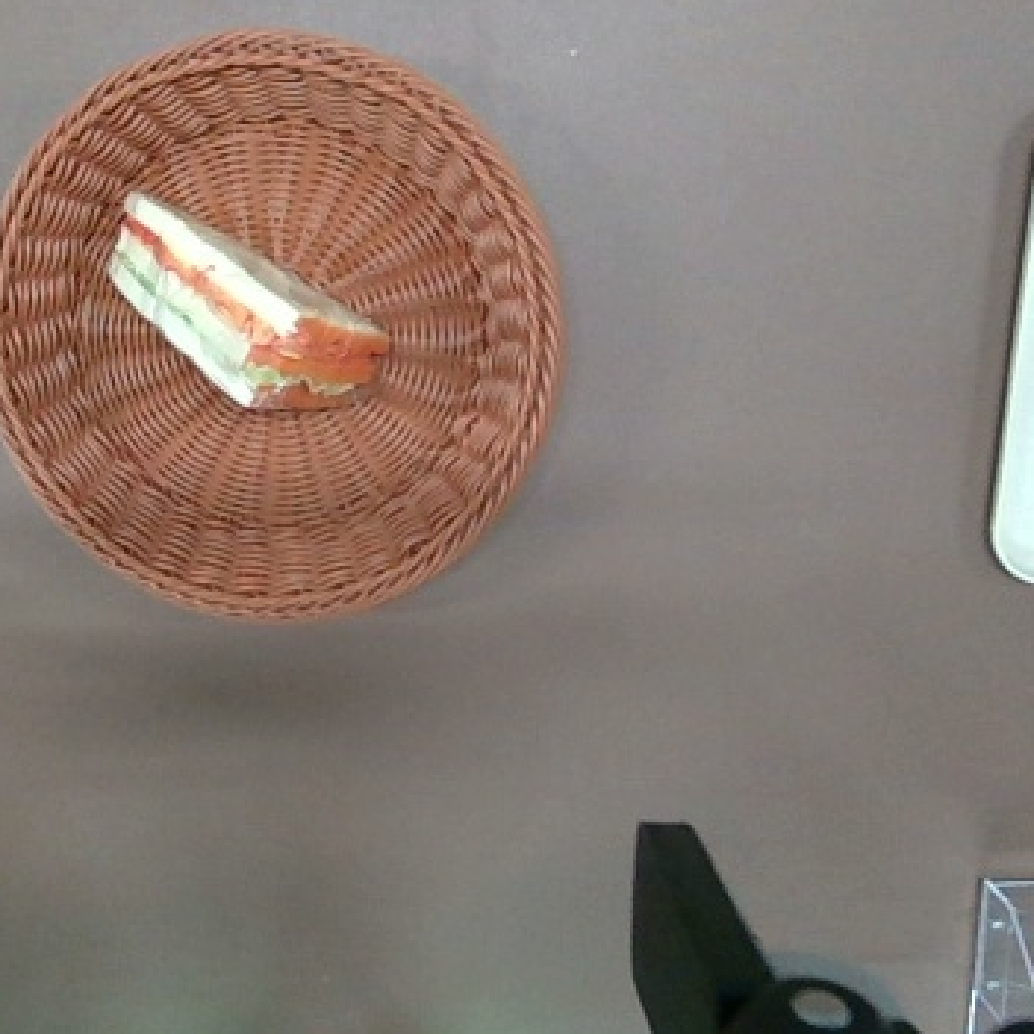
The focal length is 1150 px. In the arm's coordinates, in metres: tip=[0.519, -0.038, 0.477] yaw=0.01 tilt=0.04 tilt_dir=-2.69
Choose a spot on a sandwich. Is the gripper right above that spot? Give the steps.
Sandwich: at (245, 301)
Spot straight below the gripper: (397, 414)
Offset right in the picture ≈ -0.064 m
Offset up in the picture ≈ 0.065 m
Picture right, in the arm's axes = (cos(yaw), sin(yaw)) = (cos(0.01), sin(0.01)) = (1.000, 0.010)
Picture up, in the arm's axes = (-sin(yaw), cos(yaw)) = (-0.010, 1.000)
Move = offset right · picture right + offset up · picture up = -0.064 · (1.000, 0.010) + 0.065 · (-0.010, 1.000) = (-0.065, 0.064) m
New position = tip + move = (0.519, -0.038) + (-0.065, 0.064) = (0.454, 0.026) m
Distance to move = √((-0.065)² + 0.064²) = 0.091 m
Lined up (within 0.02 m)? 0.091 ≥ 0.02, so no
